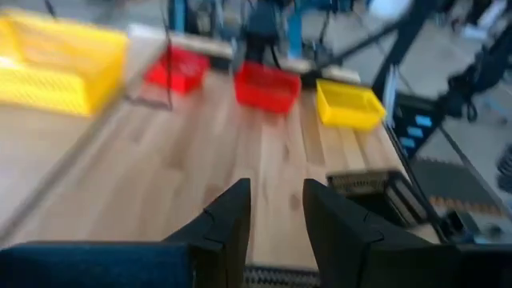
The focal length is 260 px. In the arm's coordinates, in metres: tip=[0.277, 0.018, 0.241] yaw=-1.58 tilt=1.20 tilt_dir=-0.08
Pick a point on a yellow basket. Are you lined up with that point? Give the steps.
Yellow basket: at (62, 55)
Where the gripper would land if it went straight down: below the image
Error right in the image ≈ -0.249 m
Error up in the image ≈ 0.255 m
Image right, in the arm's axes = (cos(yaw), sin(yaw)) = (cos(-1.58), sin(-1.58)) = (-0.009, -1.000)
Image up, in the arm's axes = (-sin(yaw), cos(yaw)) = (1.000, -0.009)
Move = error right × image right + error up × image up = -0.249 × (-0.009, -1.000) + 0.255 × (1.000, -0.009) = (0.257, 0.247) m
New position = tip + move = (0.277, 0.018) + (0.257, 0.247) = (0.534, 0.265) m
Distance to move = √(0.257² + 0.247²) = 0.356 m
Lined up (within 0.02 m)? 0.356 ≥ 0.02, so no
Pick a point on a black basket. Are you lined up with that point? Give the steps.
Black basket: at (379, 189)
Where the gripper would land if it went straight down: below the image
Error right in the image ≈ 0.269 m
Error up in the image ≈ 0.240 m
Image right, in the arm's axes = (cos(yaw), sin(yaw)) = (cos(-1.58), sin(-1.58)) = (-0.009, -1.000)
Image up, in the arm's axes = (-sin(yaw), cos(yaw)) = (1.000, -0.009)
Move = error right × image right + error up × image up = 0.269 × (-0.009, -1.000) + 0.240 × (1.000, -0.009) = (0.238, -0.271) m
New position = tip + move = (0.277, 0.018) + (0.238, -0.271) = (0.515, -0.253) m
Distance to move = √(0.238² + (-0.271)²) = 0.361 m
Lined up (within 0.02 m)? 0.361 ≥ 0.02, so no
